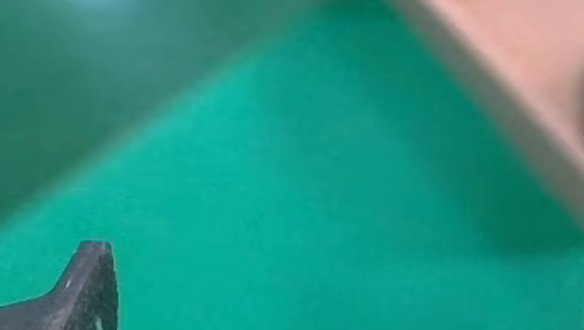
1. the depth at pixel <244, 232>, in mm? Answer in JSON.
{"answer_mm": 368}
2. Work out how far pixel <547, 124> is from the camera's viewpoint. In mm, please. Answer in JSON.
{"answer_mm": 310}
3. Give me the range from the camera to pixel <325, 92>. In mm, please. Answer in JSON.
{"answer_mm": 386}
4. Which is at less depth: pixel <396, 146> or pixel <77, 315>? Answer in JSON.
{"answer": "pixel <77, 315>"}
